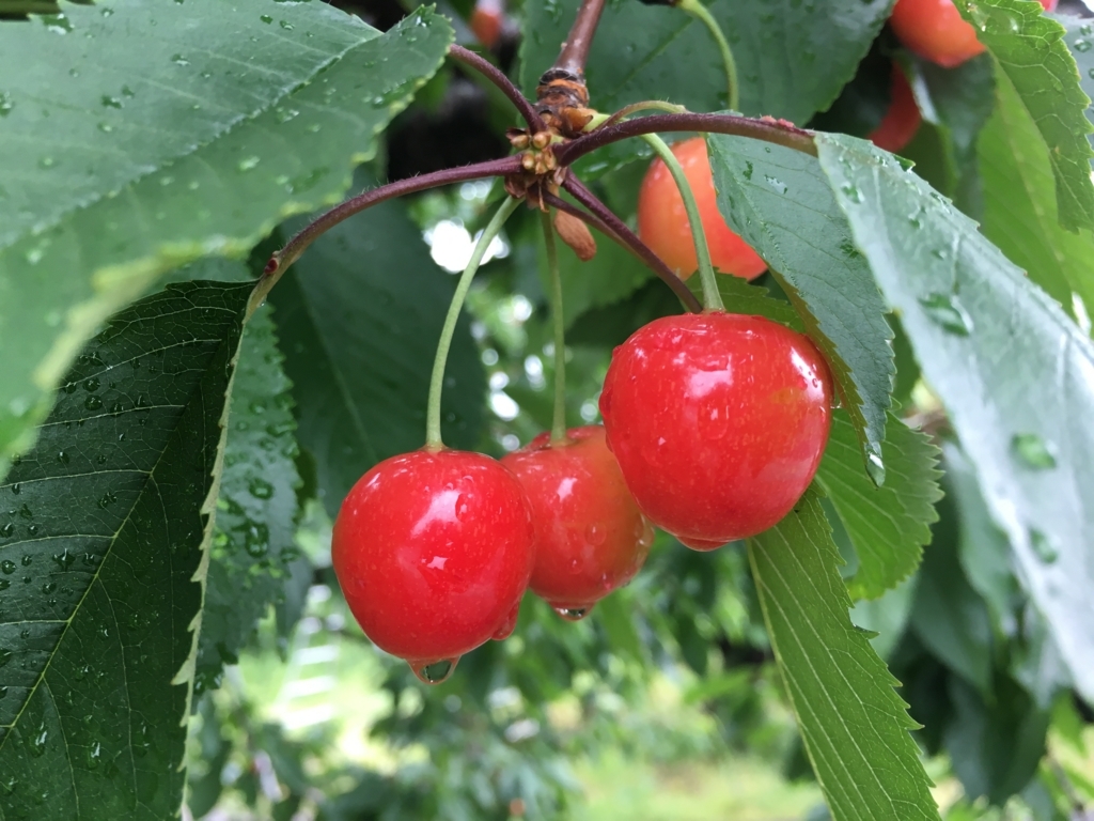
Give the depth of the ripe red cherry at column 717, row 422 relative to the camera.
Options: 102mm | 215mm
102mm
Depth to the green leaf at column 251, row 504, please.
Options: 625mm | 293mm | 64mm | 137mm
137mm
What's the camera's distance to the leaf with water droplets at column 812, row 269?
Options: 217mm | 423mm | 826mm | 111mm
111mm
